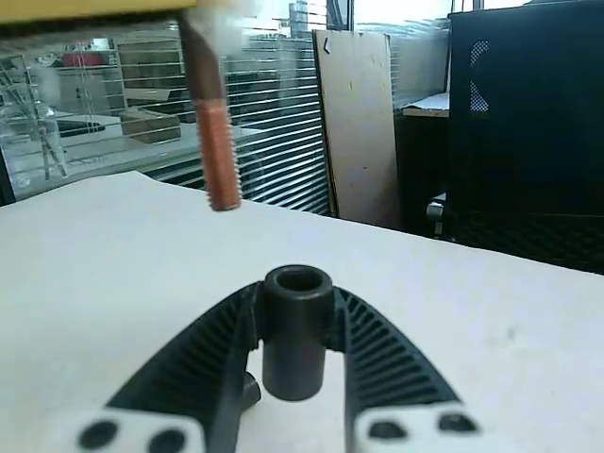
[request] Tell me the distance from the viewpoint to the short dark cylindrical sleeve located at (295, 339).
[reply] around 11.9 cm
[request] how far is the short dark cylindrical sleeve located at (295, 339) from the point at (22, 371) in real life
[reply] around 23.9 cm
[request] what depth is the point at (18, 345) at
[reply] around 29.2 cm
